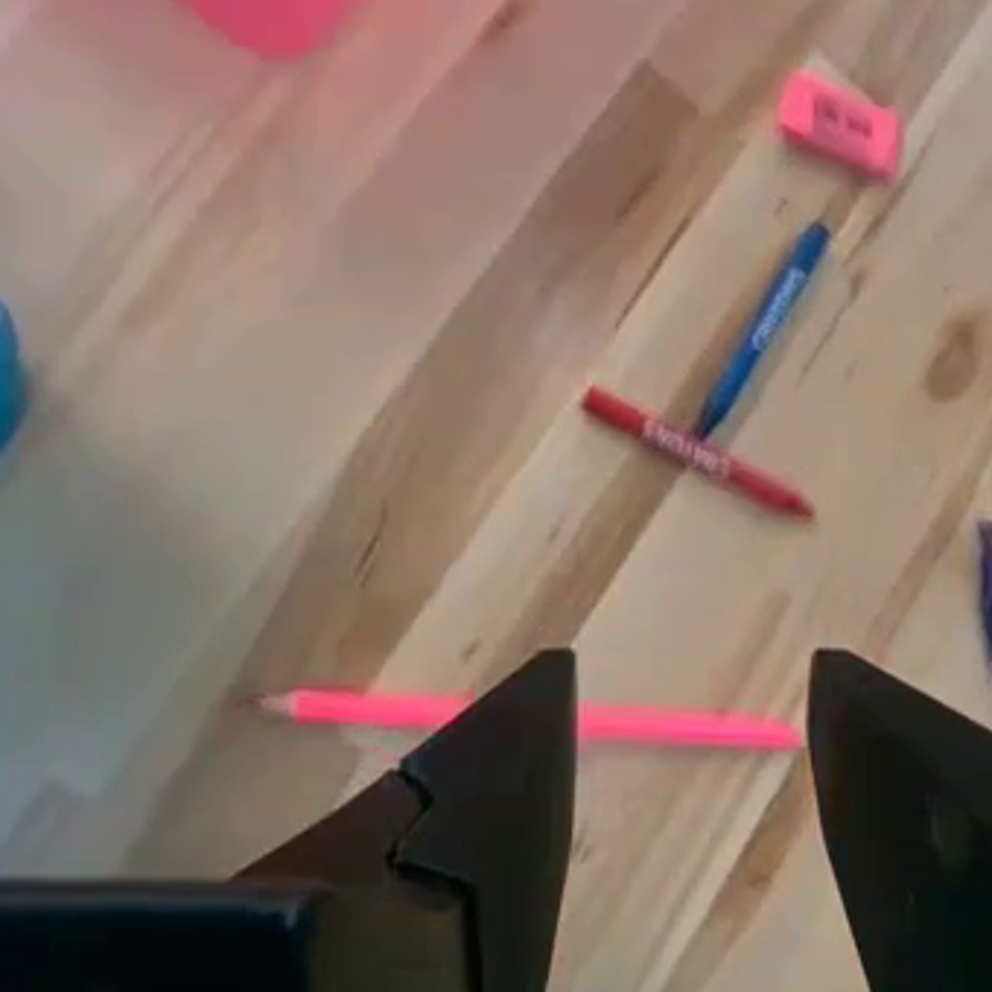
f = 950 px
Ignoring sideways offset, the long pink stick at x=663, y=727 is ahead of the fingertips along the approach axis by 168 mm.
The lateral correction needed for the blue pen at x=762, y=331 is to the right.
The along-axis distance from the fingertips to the blue pen at x=762, y=331 works out to 223 mm.
Counting only the direction the gripper points, the red crayon at x=698, y=456 is ahead of the jaw tips by 203 mm.
